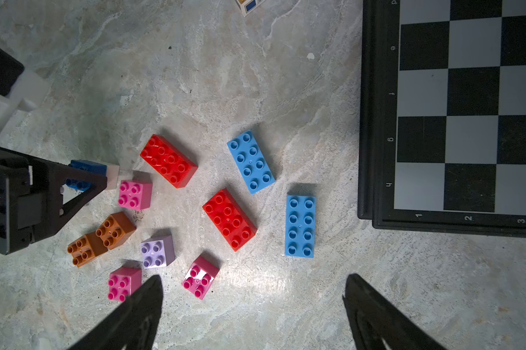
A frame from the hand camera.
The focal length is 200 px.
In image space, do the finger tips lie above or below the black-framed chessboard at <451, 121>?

below

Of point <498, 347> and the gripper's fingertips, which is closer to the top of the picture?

the gripper's fingertips

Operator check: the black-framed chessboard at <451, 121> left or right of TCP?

right

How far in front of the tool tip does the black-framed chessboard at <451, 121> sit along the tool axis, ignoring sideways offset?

around 4.4 in

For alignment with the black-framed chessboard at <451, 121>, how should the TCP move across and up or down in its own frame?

6.9 in right, 1.9 in up

